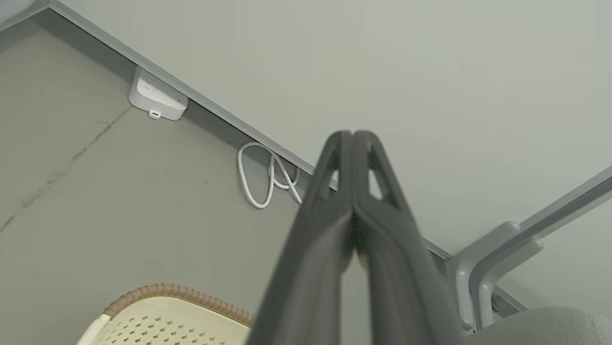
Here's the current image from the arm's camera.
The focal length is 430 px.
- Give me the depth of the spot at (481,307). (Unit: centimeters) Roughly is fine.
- Roughly 93 centimeters.
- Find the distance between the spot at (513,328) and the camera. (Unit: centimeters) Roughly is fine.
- Roughly 66 centimeters.
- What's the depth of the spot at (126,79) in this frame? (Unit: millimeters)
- Roughly 799 millimeters.
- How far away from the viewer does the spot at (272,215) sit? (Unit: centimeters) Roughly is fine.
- Roughly 82 centimeters.
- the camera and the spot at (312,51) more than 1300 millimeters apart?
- No.
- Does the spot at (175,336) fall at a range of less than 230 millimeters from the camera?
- No.
